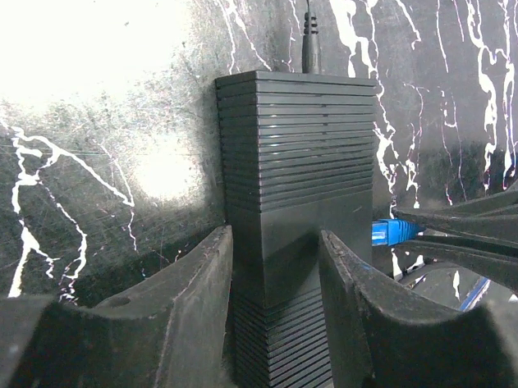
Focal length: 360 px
For a grab at the centre of this view, which way should the robot correct to get the blue plug at column 396, row 231, right or left? right
To push the blue plug at column 396, row 231 toward the black ribbed switch at column 297, row 150, which side of the blue plug at column 396, row 231 does my hand go on, right or left, from the camera's view? right
In OpenGL-style texture coordinates with v = 0 at the bottom of the image, which has the greater v, the blue plug at column 396, row 231 or the black ribbed switch at column 297, row 150? the black ribbed switch
